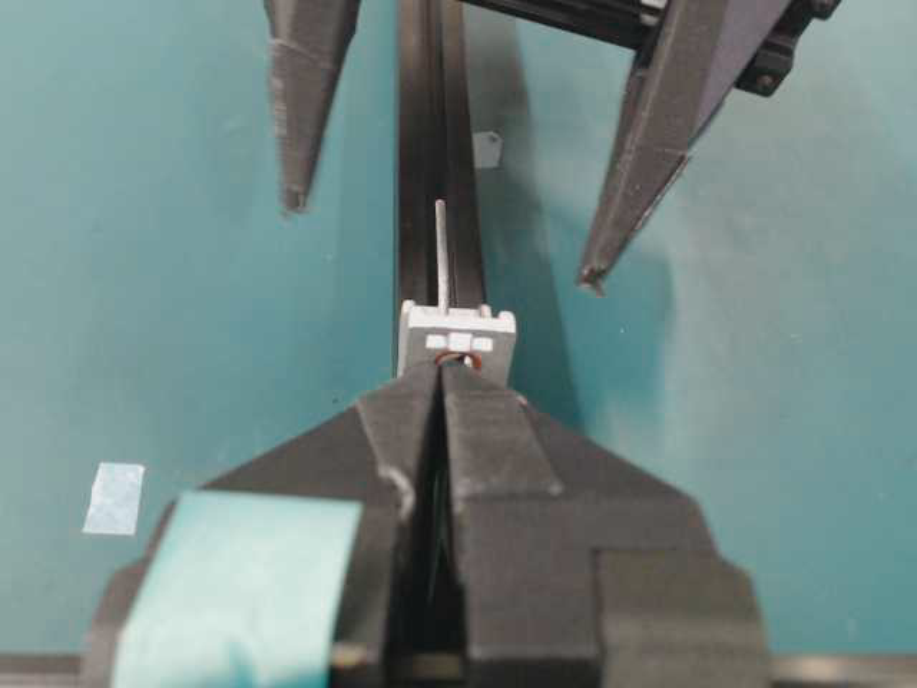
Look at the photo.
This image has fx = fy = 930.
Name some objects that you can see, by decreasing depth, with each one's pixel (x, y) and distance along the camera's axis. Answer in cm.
- white tape piece: [487, 145], 30.3 cm
- black metal rail: [434, 134], 24.3 cm
- white tape piece: [116, 488], 20.7 cm

